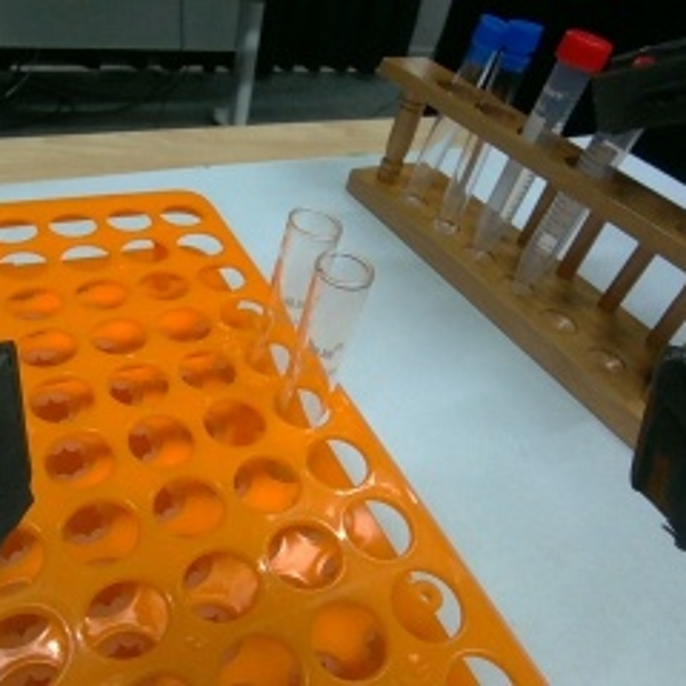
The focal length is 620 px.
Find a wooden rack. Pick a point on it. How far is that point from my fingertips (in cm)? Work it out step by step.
Where the fingertips would meet: at (324, 385), depth: about 11.4 cm
Wooden rack: at (567, 321), depth: about 31.6 cm
Ahead = object depth - fingertip depth = 31.6 - 11.4 = 20.2 cm
Right of the fingertips: about 14.1 cm
Down from the fingertips: about -1.9 cm
Total distance = sqrt(ahead^2 + right^2 + down^2) = sqrt(20.2^2 + 14.1^2 + (-1.9)^2) = 24.7 cm
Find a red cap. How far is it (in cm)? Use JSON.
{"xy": [584, 50], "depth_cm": 26.9}
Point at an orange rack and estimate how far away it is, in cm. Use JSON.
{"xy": [227, 553], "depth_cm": 15.3}
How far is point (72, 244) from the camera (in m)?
0.23
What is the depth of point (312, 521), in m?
0.16
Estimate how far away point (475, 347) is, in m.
0.31
